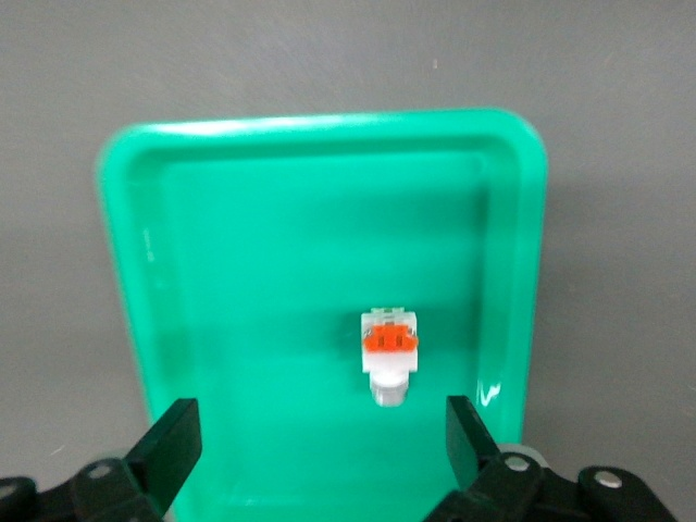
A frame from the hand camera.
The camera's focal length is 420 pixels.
The green tray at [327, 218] sits 28.2 cm from the camera.
